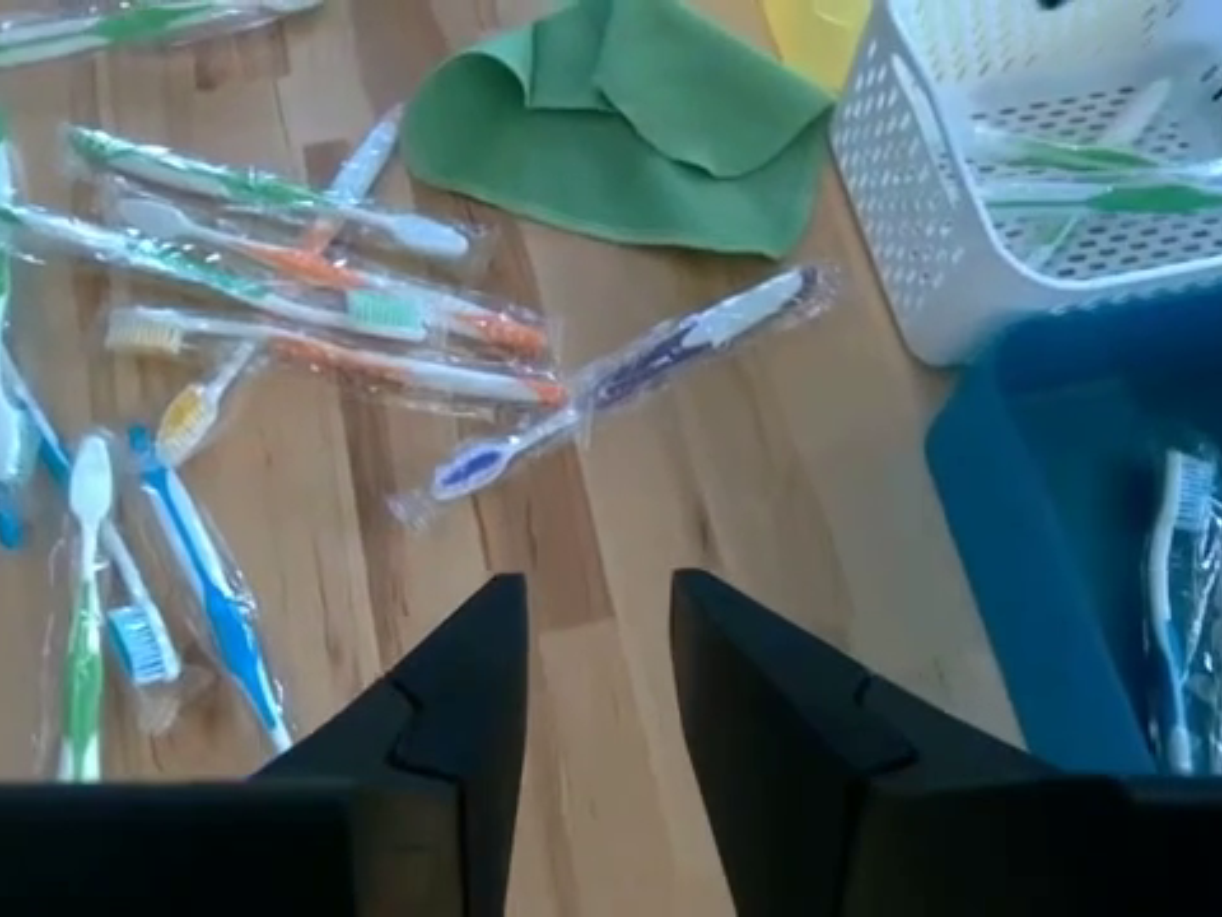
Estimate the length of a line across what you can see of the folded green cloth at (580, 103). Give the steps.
Actual size ~ 16.8 cm
Edge pixels: (438, 67), (820, 166)
Size in pixels = sqrt((820 - 438)**2 + (166 - 67)**2) = 395 px
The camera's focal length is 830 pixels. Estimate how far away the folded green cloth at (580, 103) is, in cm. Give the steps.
Distance = focal length * actual size / size in pixels = 830 * 16.8 / 395 = 35.3 cm
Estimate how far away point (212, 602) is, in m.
0.294
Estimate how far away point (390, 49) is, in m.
0.377
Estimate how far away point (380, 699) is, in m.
0.070
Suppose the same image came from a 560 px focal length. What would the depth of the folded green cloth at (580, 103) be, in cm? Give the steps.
Distance = focal length * actual size / size in pixels = 560 * 16.8 / 395 = 23.8 cm
